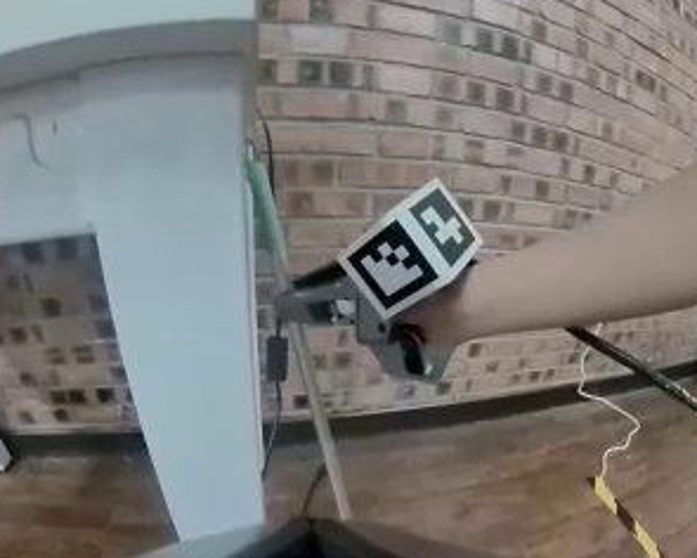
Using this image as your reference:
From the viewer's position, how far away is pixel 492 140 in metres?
0.768

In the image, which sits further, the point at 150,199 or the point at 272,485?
the point at 272,485

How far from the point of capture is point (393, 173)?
73.6cm

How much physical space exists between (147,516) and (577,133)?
137.1cm

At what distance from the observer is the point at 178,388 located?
0.120m

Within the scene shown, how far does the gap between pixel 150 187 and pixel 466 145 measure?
30.51 inches

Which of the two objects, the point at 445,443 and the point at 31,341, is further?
the point at 445,443

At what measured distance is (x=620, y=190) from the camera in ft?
2.978

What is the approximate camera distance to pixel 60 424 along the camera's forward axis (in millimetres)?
694

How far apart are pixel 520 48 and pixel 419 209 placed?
741mm

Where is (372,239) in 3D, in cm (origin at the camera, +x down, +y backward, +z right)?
(-2.7, -25.3, 1.7)

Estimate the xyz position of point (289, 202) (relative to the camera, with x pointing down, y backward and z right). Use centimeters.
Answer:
(-15.3, -69.7, -11.3)

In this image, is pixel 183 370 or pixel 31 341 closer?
pixel 183 370

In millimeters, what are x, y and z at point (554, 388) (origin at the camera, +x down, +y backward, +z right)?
(342, -1081, 694)

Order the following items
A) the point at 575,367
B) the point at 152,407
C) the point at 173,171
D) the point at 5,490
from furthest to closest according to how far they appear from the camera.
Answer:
the point at 575,367, the point at 5,490, the point at 152,407, the point at 173,171

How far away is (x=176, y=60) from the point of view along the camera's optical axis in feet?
0.283

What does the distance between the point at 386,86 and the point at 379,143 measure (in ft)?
0.364

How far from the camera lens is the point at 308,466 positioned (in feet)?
2.662

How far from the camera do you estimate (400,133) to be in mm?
714

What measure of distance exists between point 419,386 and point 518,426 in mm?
402

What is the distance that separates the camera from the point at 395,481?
2.607 ft

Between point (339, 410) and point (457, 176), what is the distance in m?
0.633

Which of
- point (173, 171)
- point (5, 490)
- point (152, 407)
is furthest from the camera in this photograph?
point (5, 490)
